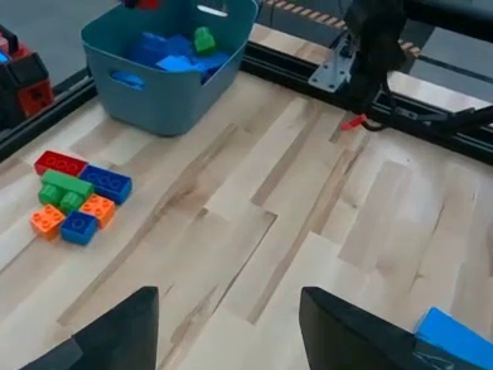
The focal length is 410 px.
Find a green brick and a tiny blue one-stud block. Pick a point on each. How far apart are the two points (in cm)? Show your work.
Green brick: at (66, 182), depth ~ 50.0 cm
Tiny blue one-stud block: at (80, 225), depth ~ 47.4 cm
Gap in the image plane ~ 5.8 cm
Depth gap = 50.0 - 47.4 = 2.6 cm
Straight-line distance = sqrt(gap in the image plane**2 + depth gap**2) = sqrt(5.8**2 + 2.6**2) = 6.4 cm
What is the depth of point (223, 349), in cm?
41.2
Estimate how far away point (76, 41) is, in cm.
241.0
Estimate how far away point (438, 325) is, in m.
0.406
